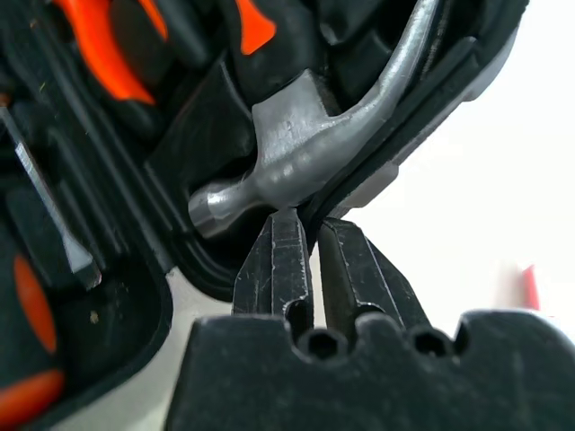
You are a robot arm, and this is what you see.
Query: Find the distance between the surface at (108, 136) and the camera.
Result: Looks like 16 centimetres.
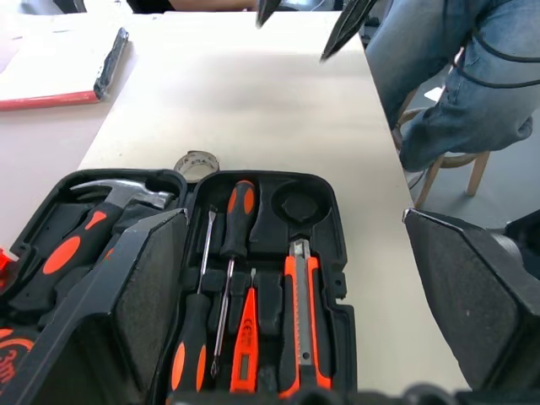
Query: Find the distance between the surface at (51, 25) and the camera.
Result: Looks like 56 centimetres.
